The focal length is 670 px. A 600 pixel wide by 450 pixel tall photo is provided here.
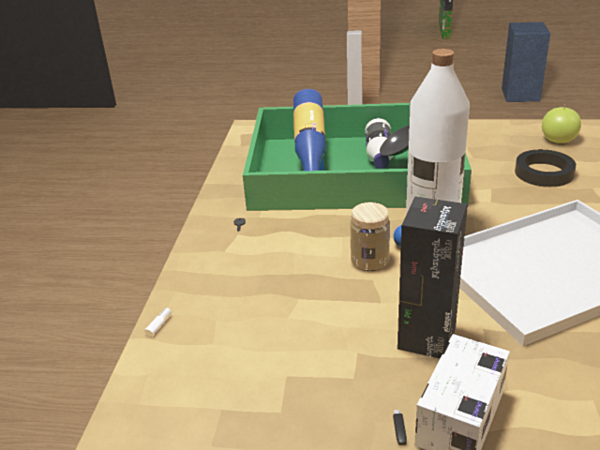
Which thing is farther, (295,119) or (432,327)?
(295,119)

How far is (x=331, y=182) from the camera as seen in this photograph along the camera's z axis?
3.877ft

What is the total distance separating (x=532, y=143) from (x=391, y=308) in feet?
2.011

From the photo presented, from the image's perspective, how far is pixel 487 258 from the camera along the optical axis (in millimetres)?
1059

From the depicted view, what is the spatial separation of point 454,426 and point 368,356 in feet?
0.632

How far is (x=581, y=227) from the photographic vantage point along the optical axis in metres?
1.117

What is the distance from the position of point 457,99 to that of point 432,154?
88 millimetres

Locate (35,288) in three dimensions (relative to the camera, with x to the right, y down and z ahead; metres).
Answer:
(-0.883, 0.211, 2.218)

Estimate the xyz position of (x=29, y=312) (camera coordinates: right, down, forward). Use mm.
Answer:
(-858, 278, 2112)

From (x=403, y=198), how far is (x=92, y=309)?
1.283 metres

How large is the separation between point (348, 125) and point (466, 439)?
0.845 m

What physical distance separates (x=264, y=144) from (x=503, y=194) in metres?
0.513

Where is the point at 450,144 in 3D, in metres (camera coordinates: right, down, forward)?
(0.225, -0.120, 1.001)

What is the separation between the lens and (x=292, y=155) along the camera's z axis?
139.6 cm

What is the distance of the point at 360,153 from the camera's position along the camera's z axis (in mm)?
1386

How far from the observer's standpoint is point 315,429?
2.612 feet

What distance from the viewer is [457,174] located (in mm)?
1037

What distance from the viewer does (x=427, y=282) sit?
0.824 metres

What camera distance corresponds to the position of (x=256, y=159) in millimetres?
1300
